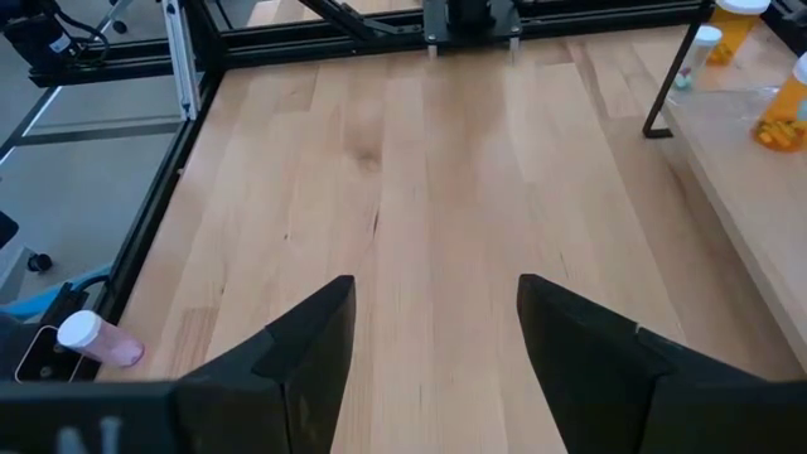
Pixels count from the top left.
Estimate the offset from the camera to the small orange medicine bottle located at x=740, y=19 in meters, expressed along x forward, y left, z up.
Answer:
0.436, -0.365, 0.217
